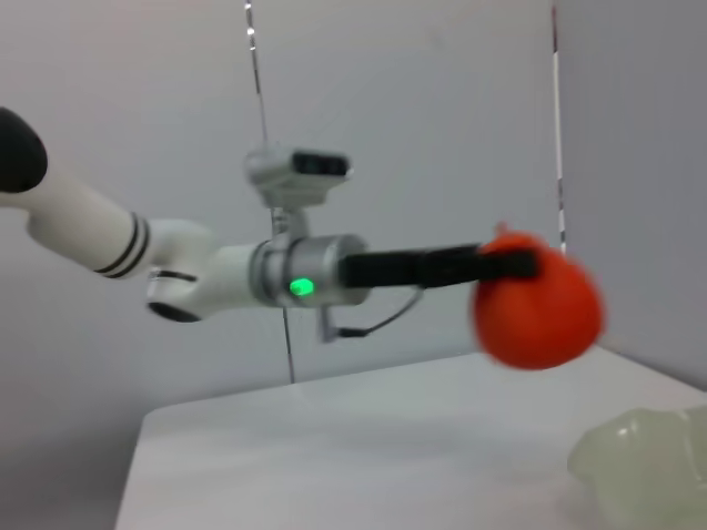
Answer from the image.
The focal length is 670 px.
Q: For this image, determine the depth of point (23,343).
A: ~81.8 centimeters
Q: What's the range from the camera to point (433,40)?
A: ~87.9 centimeters
Q: From this vantage point, how far off is point (618,243)?
A: ~84.9 centimeters
Q: In this picture, how far from the camera is point (607,375)?
A: ~81.0 centimeters
Q: From this vantage point, how far off is point (303,75)?
A: ~84.9 centimeters
Q: Camera distance of point (639,380)?
A: ~78.2 centimeters
Q: If you measured straight from point (639,380) to point (23,343) with a ruler, what would you get?
A: ~72.9 centimeters
Q: I want to know how far point (317,129) is from the camera.
A: ~86.3 centimeters
